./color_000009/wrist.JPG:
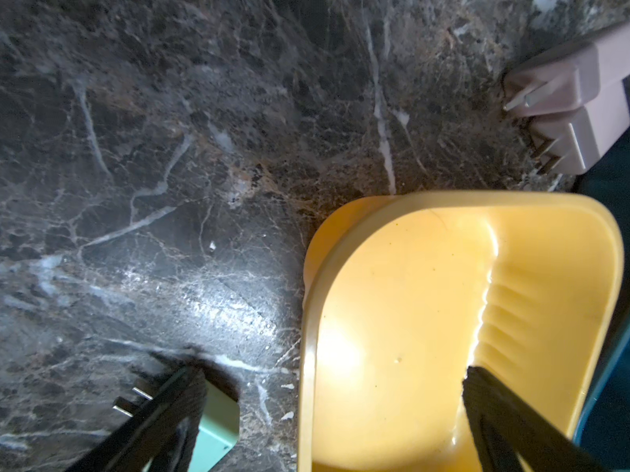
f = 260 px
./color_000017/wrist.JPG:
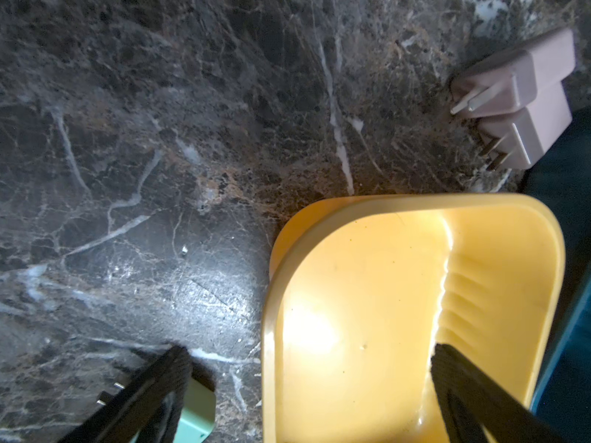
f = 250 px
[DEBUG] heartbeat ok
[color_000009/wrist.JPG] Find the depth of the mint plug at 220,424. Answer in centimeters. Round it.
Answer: 15 centimetres
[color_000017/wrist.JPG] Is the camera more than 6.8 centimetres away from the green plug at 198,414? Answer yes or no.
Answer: yes
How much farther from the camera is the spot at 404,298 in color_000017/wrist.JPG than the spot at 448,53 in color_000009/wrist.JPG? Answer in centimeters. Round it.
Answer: 4 centimetres
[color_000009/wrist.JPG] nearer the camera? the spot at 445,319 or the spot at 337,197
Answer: the spot at 337,197
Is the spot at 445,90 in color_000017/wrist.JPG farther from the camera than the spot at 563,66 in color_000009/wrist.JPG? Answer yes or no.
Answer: yes
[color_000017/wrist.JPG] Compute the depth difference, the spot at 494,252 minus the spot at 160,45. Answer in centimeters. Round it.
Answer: 3 centimetres
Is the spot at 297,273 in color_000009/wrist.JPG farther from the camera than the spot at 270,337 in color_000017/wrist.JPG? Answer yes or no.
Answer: yes
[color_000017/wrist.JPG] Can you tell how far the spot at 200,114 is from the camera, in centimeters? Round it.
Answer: 13 centimetres
